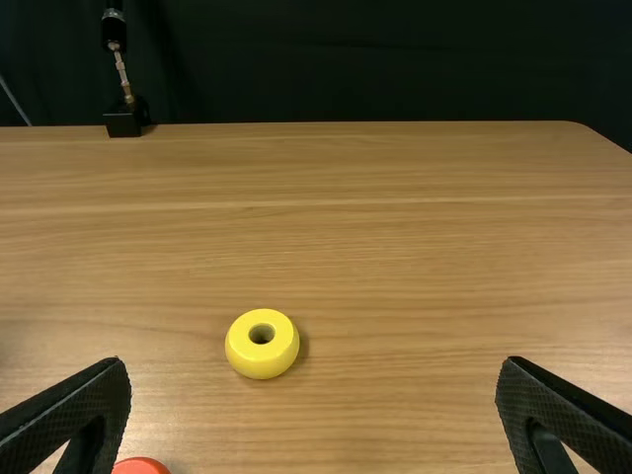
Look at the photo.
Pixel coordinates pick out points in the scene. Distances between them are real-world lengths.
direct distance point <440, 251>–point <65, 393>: 32.4 centimetres
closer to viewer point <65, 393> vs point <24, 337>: Point <65, 393>
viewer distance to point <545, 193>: 43.1 centimetres
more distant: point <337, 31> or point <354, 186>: Point <337, 31>
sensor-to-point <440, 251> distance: 35.0 centimetres
